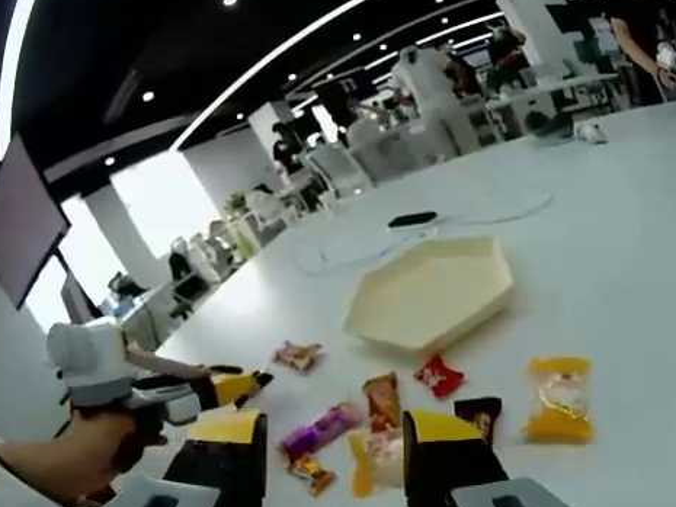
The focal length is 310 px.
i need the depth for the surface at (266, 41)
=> About 350.0 centimetres.
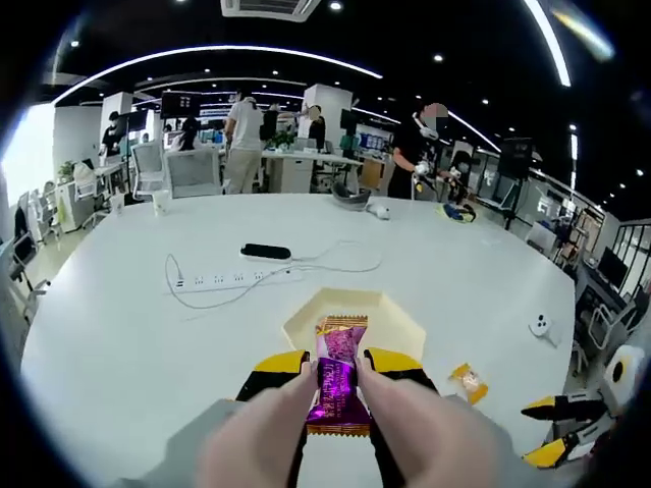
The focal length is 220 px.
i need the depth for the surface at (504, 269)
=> About 61.8 centimetres.
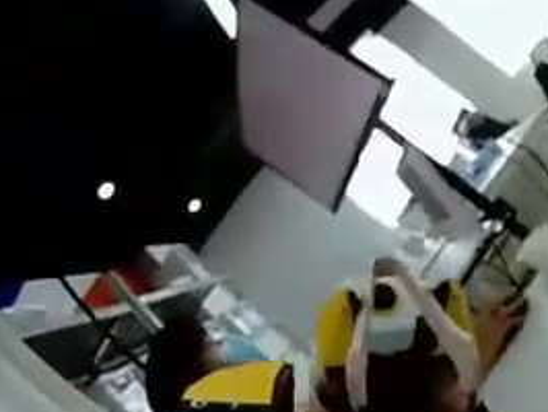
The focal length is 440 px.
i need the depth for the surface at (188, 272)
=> About 333.4 centimetres.
